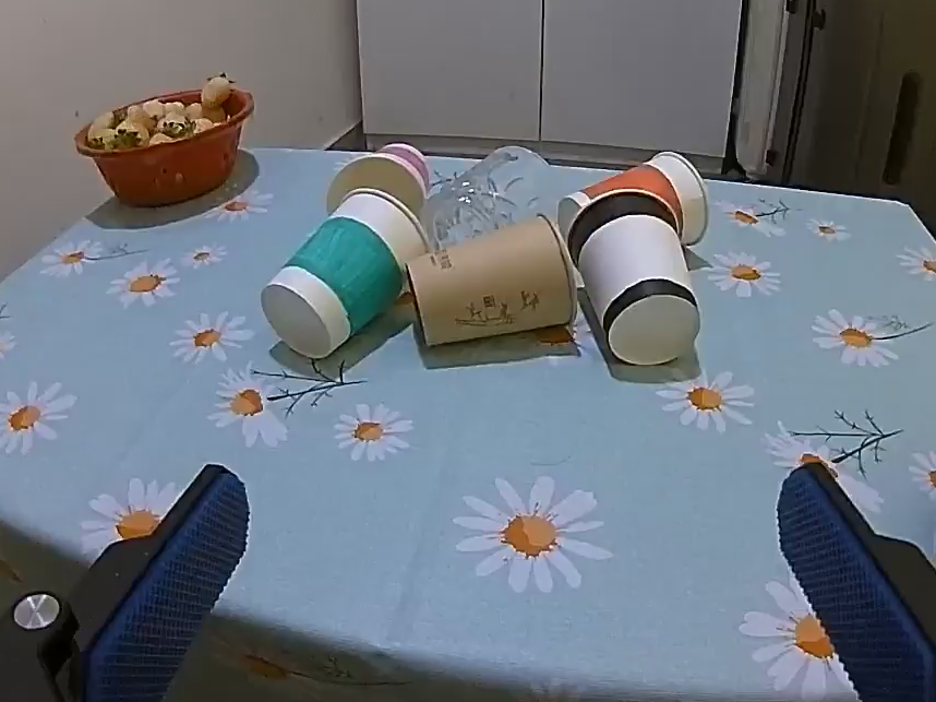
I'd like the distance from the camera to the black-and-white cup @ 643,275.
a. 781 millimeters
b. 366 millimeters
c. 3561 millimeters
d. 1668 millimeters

b. 366 millimeters

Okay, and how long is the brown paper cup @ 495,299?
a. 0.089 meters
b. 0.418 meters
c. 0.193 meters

a. 0.089 meters

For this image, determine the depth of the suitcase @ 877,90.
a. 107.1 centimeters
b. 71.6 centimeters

a. 107.1 centimeters

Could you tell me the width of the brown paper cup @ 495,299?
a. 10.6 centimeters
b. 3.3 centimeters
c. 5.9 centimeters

c. 5.9 centimeters

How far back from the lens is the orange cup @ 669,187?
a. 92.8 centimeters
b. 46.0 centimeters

b. 46.0 centimeters

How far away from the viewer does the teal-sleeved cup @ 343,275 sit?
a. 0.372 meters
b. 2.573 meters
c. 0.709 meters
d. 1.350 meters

a. 0.372 meters

